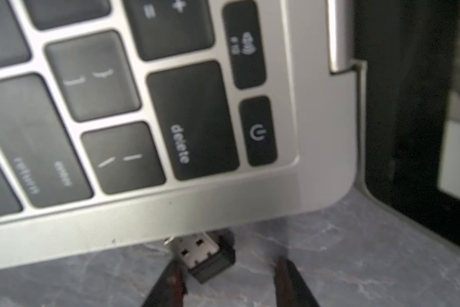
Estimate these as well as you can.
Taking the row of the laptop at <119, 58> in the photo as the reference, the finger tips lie below it.
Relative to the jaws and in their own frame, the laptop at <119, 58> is 0.022 m left, 0.072 m up and 0.006 m back.
